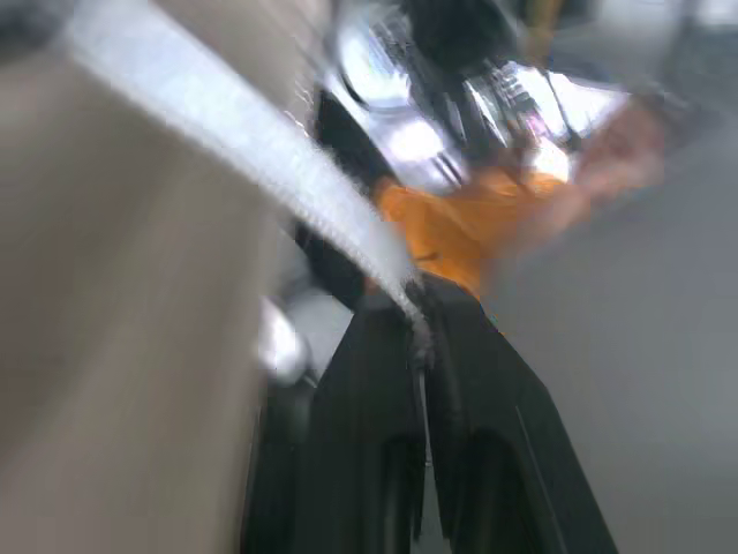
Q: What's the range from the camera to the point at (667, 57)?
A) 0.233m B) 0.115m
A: A) 0.233m
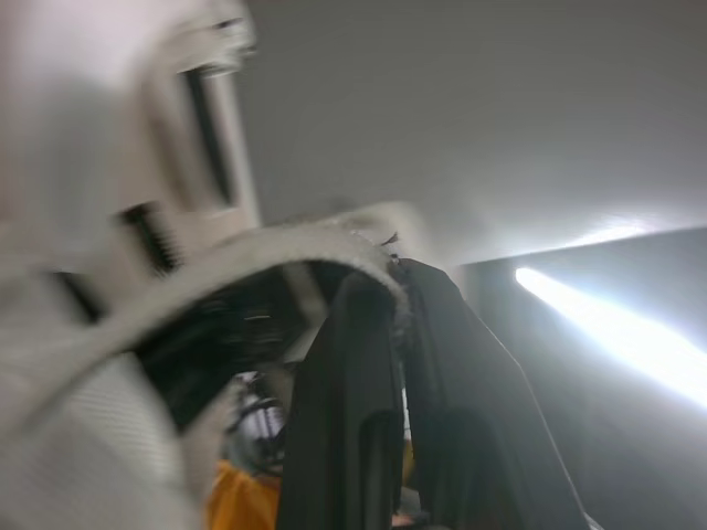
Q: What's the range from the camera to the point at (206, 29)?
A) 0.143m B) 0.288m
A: B) 0.288m
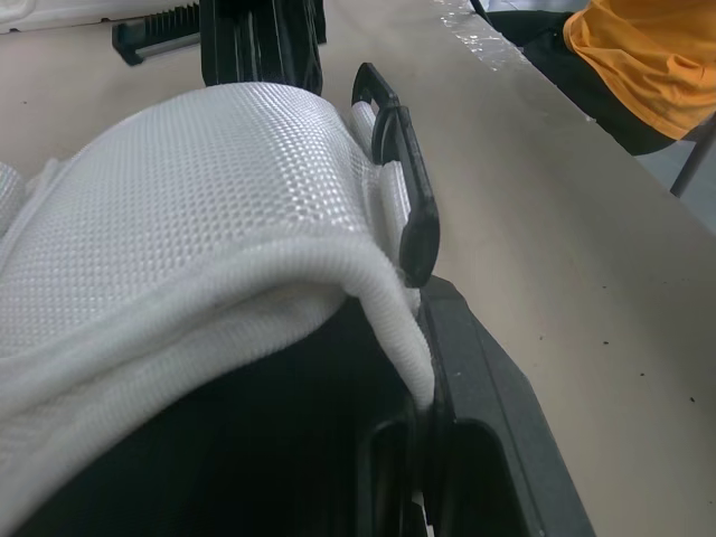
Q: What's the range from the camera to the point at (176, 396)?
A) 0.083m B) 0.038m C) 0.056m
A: C) 0.056m
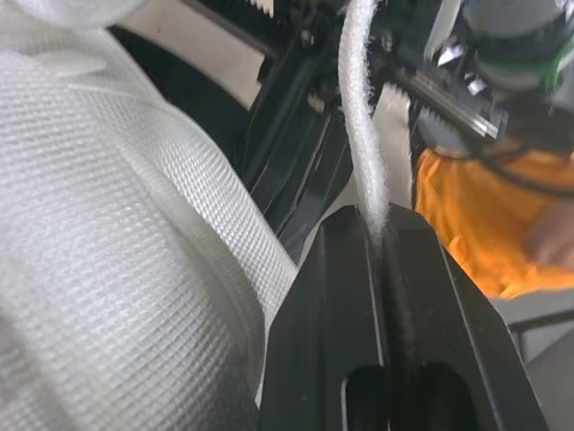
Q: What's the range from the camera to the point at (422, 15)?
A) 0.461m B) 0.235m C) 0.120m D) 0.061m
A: C) 0.120m
